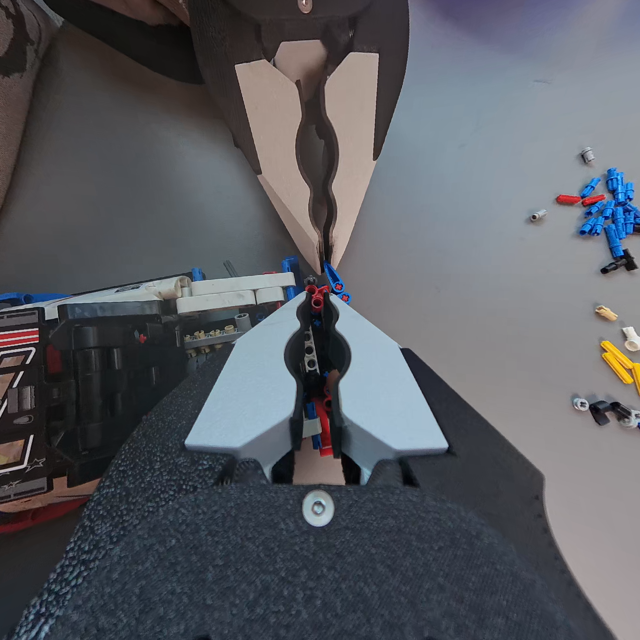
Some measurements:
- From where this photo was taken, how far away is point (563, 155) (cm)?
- around 20.5cm
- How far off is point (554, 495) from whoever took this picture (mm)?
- around 171mm
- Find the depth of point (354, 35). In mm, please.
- around 113mm
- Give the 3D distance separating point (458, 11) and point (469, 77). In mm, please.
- around 62mm
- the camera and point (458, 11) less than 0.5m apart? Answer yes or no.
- yes
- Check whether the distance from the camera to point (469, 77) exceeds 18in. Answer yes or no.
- no
